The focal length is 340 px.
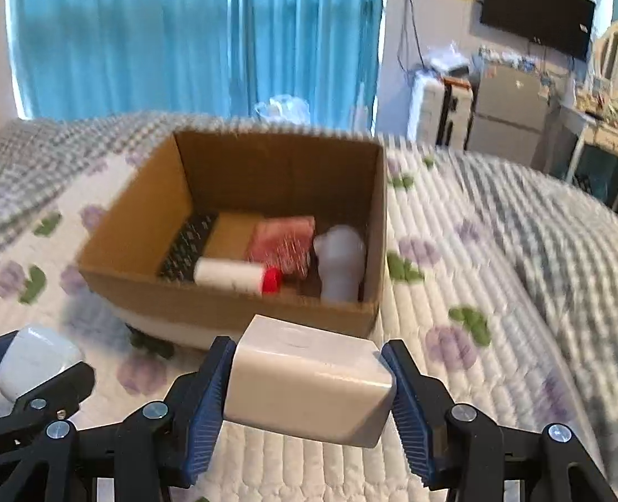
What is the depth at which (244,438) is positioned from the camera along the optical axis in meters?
0.228

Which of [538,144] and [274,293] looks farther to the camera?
[538,144]

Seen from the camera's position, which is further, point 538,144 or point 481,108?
point 538,144

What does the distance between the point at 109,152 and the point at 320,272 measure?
1.375 ft

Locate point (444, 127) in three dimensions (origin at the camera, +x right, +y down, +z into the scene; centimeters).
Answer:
(67.4, -62.1, 154.9)

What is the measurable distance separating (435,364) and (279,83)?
7.254 ft

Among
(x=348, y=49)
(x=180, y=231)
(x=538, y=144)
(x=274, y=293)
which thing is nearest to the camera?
(x=274, y=293)

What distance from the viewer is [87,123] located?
620 millimetres

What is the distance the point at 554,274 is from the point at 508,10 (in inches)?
75.47

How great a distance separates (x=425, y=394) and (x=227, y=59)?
2268 millimetres

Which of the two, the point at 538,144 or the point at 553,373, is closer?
the point at 553,373

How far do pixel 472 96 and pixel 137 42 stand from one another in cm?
155.8

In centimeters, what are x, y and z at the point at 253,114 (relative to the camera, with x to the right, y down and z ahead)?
(-38.2, -94.3, 222.4)

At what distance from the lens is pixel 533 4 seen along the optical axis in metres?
1.224

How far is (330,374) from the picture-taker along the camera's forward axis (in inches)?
3.71

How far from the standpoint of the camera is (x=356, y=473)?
0.665 ft

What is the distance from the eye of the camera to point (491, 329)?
0.261 meters

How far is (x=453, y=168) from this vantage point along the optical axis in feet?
1.572

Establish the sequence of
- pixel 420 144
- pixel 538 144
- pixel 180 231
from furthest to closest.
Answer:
pixel 538 144 > pixel 420 144 > pixel 180 231

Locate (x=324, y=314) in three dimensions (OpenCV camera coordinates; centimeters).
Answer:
(0.9, 3.7, 19.8)

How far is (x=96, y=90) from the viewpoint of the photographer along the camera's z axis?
1.033 meters

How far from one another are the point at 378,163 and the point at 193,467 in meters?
0.294

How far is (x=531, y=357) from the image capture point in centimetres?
22.0
